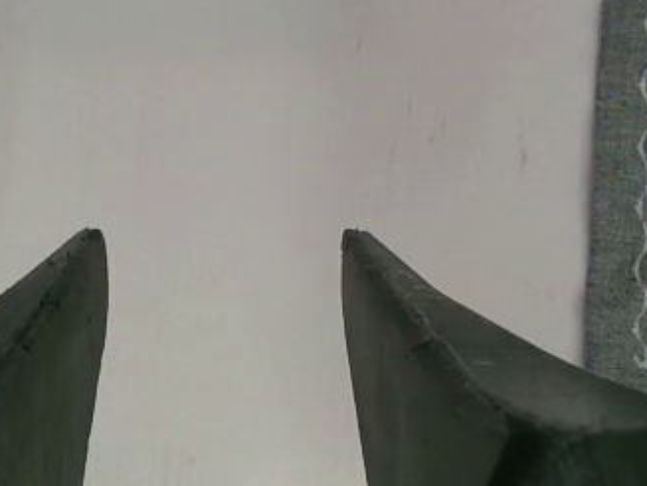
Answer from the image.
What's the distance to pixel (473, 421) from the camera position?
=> 7.4 cm
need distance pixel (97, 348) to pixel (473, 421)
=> 8.2 cm
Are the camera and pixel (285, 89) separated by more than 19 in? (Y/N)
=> N
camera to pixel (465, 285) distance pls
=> 31.2 cm
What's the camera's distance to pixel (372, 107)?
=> 31.3 cm
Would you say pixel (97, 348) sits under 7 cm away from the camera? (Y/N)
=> N
